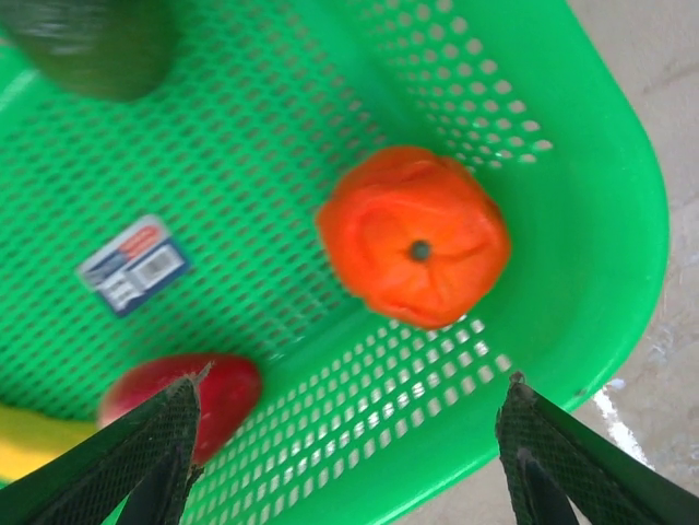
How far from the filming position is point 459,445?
14.0cm

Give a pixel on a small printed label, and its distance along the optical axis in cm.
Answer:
(133, 263), 22.3 cm

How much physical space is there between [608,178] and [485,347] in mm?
70

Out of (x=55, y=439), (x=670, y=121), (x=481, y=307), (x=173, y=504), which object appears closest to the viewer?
(x=173, y=504)

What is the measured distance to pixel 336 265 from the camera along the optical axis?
0.16 metres

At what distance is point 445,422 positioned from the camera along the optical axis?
0.14 metres

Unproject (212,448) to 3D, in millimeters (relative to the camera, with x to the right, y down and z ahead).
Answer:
(-65, 91, 206)

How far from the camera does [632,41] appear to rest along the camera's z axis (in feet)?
0.64

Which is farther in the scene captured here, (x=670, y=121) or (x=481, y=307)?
(x=670, y=121)

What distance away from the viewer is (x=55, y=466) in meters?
0.06

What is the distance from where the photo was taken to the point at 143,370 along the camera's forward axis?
20.1 centimetres

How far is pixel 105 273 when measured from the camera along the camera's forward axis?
22.5cm

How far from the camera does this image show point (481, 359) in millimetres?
154

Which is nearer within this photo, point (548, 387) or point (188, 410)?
point (188, 410)

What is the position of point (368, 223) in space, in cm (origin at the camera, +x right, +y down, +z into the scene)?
(0.8, -1.3, 15.1)

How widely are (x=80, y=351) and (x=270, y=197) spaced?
139 mm

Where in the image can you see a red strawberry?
[202,394]

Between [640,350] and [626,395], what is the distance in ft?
0.09

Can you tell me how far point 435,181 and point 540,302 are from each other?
0.06 m
